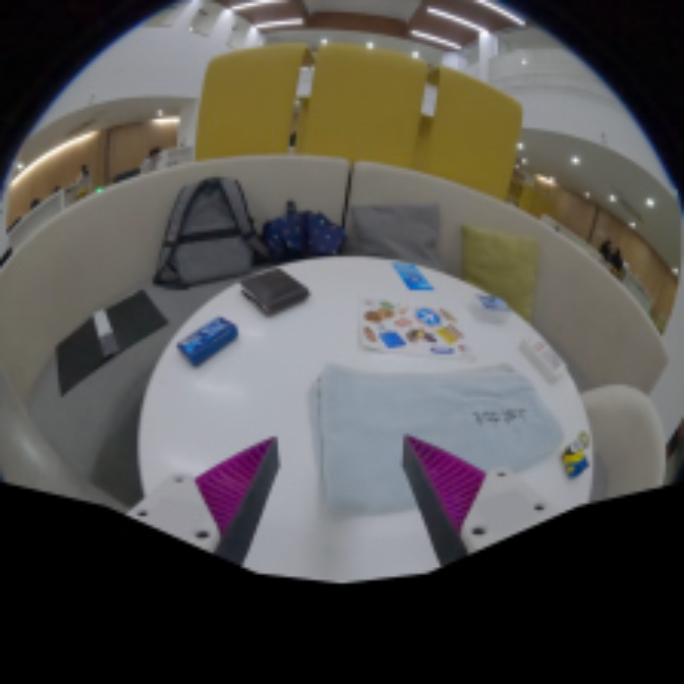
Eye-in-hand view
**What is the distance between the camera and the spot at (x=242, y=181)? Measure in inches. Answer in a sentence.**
Seen from the camera, the spot at (x=242, y=181) lies at a depth of 39.3 inches.

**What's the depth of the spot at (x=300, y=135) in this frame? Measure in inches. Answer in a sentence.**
The spot at (x=300, y=135) is at a depth of 41.4 inches.

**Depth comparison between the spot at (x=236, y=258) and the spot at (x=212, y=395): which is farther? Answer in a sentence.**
Comparing the spot at (x=236, y=258) with the spot at (x=212, y=395), the object at greater depth is the spot at (x=236, y=258).

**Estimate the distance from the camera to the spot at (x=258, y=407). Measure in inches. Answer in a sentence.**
The distance between the camera and the spot at (x=258, y=407) comes out to 12.9 inches.

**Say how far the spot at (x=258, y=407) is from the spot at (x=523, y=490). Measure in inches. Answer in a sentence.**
Going straight from the spot at (x=258, y=407) to the spot at (x=523, y=490) covers 12.2 inches.

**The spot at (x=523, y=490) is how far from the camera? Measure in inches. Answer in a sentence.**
Looking through the camera, the spot at (x=523, y=490) is about 3.0 inches away.

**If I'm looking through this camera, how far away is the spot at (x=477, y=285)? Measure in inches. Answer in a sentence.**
The spot at (x=477, y=285) has a depth from the camera of 44.8 inches.

